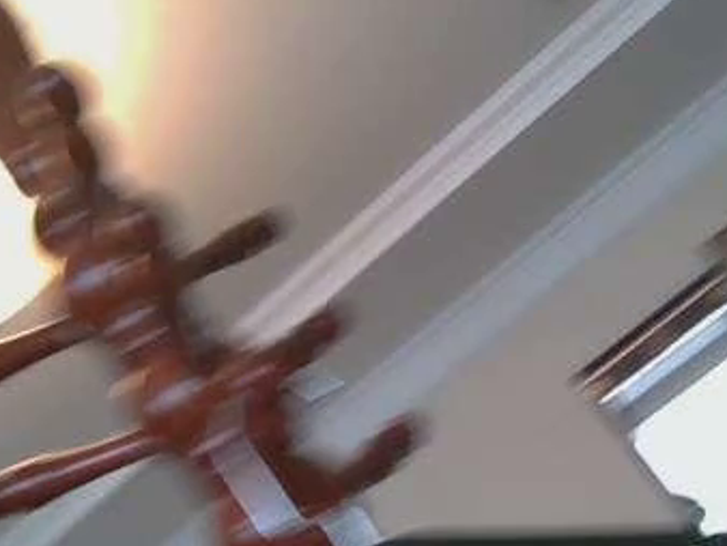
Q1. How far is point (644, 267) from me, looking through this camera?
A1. 3.11 m

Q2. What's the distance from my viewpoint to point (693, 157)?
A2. 3.06 m

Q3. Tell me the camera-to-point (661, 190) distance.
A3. 3.10 m

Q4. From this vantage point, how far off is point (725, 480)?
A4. 2.88 m

